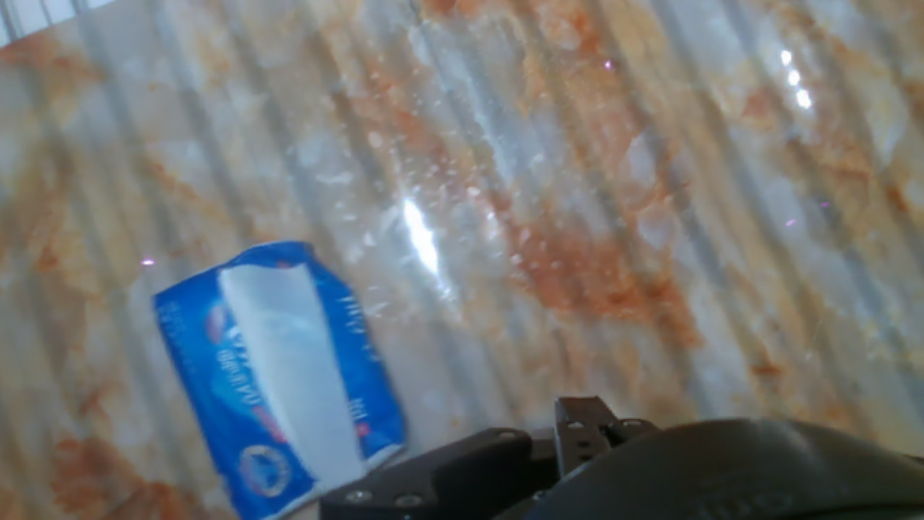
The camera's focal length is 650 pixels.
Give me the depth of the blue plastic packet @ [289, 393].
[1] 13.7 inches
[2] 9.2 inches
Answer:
1
